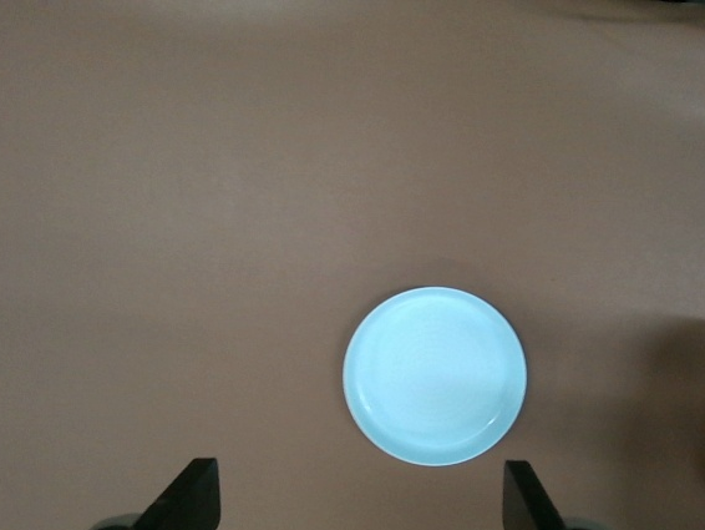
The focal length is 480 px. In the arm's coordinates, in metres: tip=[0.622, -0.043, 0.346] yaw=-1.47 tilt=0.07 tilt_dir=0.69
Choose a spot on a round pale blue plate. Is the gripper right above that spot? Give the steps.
Round pale blue plate: at (435, 362)
Spot straight below the gripper: (395, 353)
Gap right in the image ≈ 0.042 m
Gap up in the image ≈ -0.010 m
Image right, in the arm's axes = (cos(yaw), sin(yaw)) = (cos(-1.47), sin(-1.47)) = (0.101, -0.995)
Image up, in the arm's axes = (-sin(yaw), cos(yaw)) = (0.995, 0.101)
Move = gap right * image right + gap up * image up = 0.042 * (0.101, -0.995) + (-0.010) * (0.995, 0.101) = (-0.006, -0.043) m
New position = tip + move = (0.622, -0.043) + (-0.006, -0.043) = (0.616, -0.086) m
Distance to move = sqrt((-0.006)^2 + (-0.043)^2) = 0.043 m
Lined up (within 0.02 m)? 0.043 >= 0.02, so no
